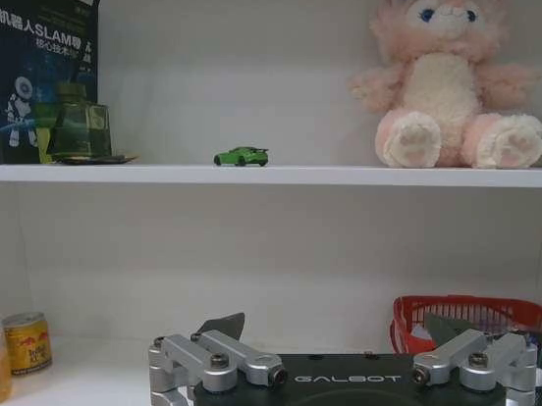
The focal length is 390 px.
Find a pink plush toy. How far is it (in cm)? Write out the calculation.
Location: (439, 37)
Edge pixels: (352, 79), (536, 79)
Span in pixels = 536 - 352 = 184 px
True span: about 24.0 cm
Distance = focal length * true span / span in pixels = 390 * 24.0 / 184 = 50.9 cm
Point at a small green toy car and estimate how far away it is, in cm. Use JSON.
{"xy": [243, 155], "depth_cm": 48.5}
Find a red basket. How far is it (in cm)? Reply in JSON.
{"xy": [492, 315], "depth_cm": 67.7}
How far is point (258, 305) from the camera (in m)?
0.724
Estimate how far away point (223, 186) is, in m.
0.687
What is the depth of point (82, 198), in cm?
71.6
